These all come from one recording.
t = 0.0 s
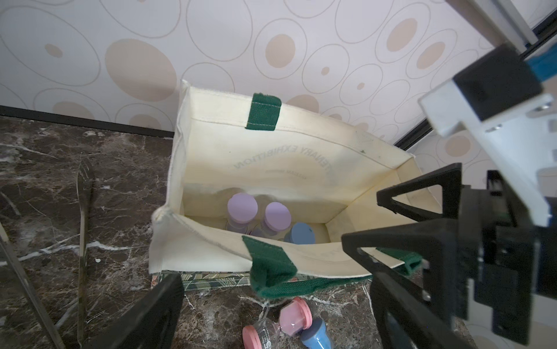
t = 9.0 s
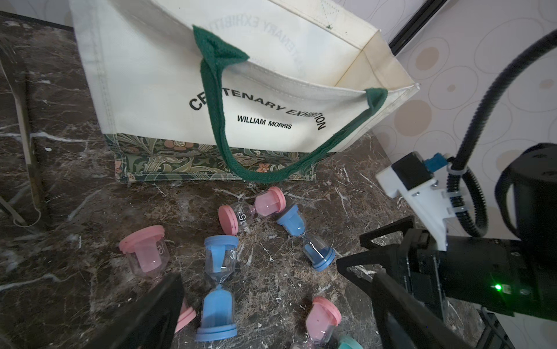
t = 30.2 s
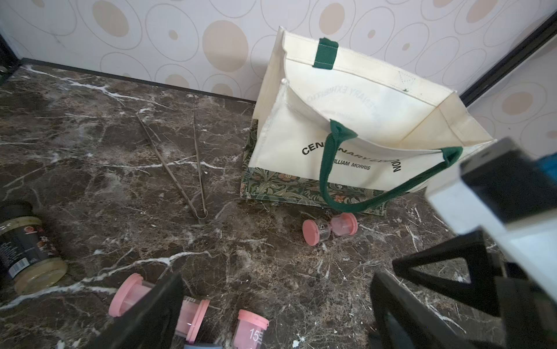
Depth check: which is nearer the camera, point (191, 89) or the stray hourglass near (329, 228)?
the stray hourglass near (329, 228)
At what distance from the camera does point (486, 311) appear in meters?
roughly 0.165 metres
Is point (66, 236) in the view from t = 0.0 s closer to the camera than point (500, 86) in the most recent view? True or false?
true
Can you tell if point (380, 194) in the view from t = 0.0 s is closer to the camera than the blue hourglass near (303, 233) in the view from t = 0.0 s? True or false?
true
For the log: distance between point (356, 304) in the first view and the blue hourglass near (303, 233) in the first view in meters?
roughly 0.214 metres
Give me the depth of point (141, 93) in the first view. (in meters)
roughly 0.368 metres
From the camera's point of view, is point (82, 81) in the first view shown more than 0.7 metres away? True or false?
false
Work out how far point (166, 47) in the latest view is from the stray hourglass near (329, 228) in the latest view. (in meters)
roughly 0.506 metres
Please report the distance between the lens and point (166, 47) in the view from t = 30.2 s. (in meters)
roughly 0.439 metres
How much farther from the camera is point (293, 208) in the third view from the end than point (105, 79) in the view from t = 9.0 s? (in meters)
0.234 metres
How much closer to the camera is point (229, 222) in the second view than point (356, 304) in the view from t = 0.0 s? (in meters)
0.127 metres
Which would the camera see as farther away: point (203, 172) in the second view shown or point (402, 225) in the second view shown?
point (203, 172) in the second view shown
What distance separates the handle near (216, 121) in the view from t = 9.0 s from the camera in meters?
roughly 0.164 metres
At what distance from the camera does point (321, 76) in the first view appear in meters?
roughly 0.431 metres
